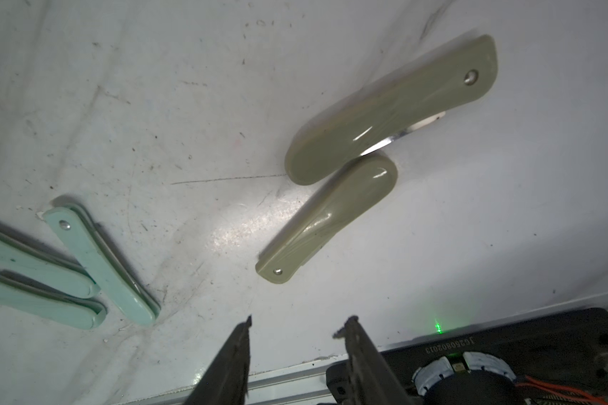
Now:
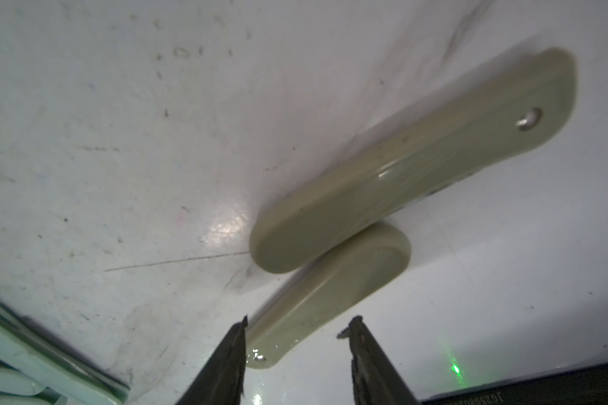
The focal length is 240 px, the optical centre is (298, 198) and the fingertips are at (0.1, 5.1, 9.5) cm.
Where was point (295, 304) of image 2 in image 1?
[310, 218]
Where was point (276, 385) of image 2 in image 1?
[284, 313]
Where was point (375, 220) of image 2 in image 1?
[373, 148]
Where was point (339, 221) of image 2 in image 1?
[349, 143]
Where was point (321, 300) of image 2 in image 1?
[331, 213]
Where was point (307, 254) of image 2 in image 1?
[326, 169]
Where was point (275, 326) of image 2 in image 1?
[293, 238]
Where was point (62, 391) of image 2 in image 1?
[111, 298]
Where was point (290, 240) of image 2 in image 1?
[314, 156]
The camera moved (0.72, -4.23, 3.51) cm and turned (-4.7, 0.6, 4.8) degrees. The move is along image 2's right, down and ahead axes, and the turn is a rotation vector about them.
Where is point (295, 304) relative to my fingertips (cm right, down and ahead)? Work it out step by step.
Match in image 1: (310, 218)
Lens distortion: small
With the camera's turn undone = (310, 218) rotated by (4.7, -0.6, -4.8) degrees = (308, 197)
Shift in y = 197 - 304 = -107 px
Pixels from centre = 197 - 198 = -1 px
Depth = (focal length * move down - pixels from centre * move ahead) / shift = (240 * (-4.23) - (-1) * 3.51) / (-107) = (-1015.2 - (-3.51)) / (-107) = -1011.69 / (-107) = 9.5 cm
Right of the camera: about -0.2 cm
Down from the camera: about 3.9 cm
From the fingertips = (right, down, depth) - fingertips = (-0.2, 3.9, 9.5) - (0.1, 5.1, 9.5) = (-0.3, -1.2, 0.0) cm
Between the fingers? maybe
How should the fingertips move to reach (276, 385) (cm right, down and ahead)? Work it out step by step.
Match in image 1: (284, 313)
Lens distortion: small
With the camera's turn undone = (284, 313) rotated by (4.7, -0.6, -4.8) degrees = (291, 291)
Shift in y = 291 - 385 = -94 px
Pixels from centre = 291 - 198 = 93 px
Depth = (focal length * move down - pixels from centre * move ahead) / shift = (240 * (-4.23) - 93 * 3.51) / (-94) = (-1015.2 - 326.43) / (-94) = -1341.63 / (-94) = 14.3 cm
Right of the camera: about -1.3 cm
Down from the camera: about 10.4 cm
From the fingertips = (right, down, depth) - fingertips = (-1.3, 10.4, 14.3) - (0.1, 5.1, 9.5) = (-1.4, 5.3, 4.8) cm
Between the fingers? no
